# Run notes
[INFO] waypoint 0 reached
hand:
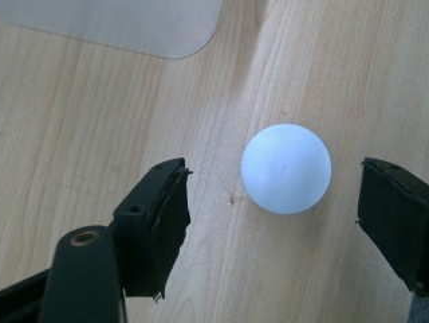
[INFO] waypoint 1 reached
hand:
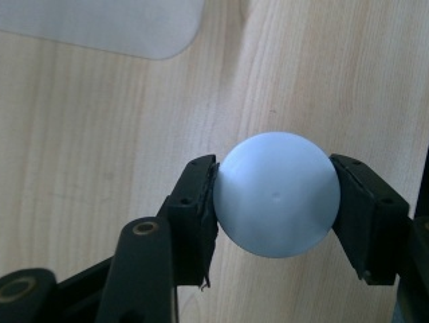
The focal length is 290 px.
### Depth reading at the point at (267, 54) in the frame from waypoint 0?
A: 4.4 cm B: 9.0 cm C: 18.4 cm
C

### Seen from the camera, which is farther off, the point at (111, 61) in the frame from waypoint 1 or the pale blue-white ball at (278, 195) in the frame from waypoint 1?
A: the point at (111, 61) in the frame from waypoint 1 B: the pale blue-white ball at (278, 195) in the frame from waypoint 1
A

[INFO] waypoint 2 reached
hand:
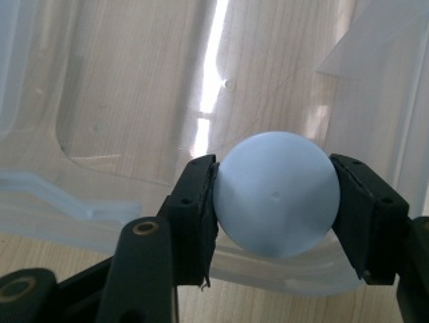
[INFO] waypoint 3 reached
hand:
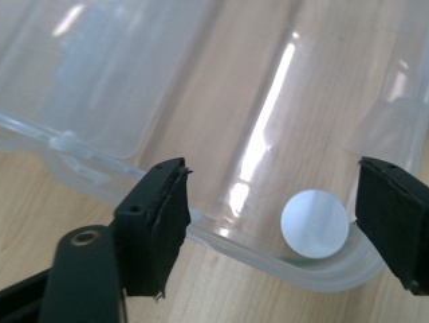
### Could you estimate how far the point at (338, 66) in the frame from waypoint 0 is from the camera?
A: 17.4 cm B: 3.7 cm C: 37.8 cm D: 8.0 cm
A

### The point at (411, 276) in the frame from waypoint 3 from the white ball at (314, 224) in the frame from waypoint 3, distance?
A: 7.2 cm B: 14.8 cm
B

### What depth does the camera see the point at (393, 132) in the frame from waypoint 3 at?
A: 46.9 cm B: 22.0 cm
B

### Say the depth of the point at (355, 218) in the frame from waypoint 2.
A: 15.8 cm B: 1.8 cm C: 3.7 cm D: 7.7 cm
D

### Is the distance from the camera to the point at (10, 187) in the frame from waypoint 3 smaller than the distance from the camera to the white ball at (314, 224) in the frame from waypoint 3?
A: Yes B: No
B

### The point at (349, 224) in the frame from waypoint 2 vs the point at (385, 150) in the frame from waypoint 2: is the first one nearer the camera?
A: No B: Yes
B

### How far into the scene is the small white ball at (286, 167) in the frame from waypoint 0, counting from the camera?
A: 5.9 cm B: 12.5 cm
B

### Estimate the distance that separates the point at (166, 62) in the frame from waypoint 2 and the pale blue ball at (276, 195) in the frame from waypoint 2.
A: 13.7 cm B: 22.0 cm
A

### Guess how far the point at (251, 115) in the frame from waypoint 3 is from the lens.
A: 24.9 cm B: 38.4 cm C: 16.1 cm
A

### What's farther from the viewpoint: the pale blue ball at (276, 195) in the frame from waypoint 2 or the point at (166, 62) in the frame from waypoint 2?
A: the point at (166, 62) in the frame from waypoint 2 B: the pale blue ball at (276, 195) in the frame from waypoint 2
A

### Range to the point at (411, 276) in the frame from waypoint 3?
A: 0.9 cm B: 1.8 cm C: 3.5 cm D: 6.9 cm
D

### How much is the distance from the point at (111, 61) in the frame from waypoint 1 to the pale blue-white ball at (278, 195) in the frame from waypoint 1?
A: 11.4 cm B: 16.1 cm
B

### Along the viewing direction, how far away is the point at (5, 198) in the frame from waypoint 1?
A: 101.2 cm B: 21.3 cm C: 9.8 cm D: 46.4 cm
B

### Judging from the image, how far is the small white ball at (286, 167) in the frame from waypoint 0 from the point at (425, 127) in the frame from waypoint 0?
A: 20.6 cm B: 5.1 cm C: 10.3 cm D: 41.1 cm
C

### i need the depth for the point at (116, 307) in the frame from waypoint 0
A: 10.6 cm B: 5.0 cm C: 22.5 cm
B

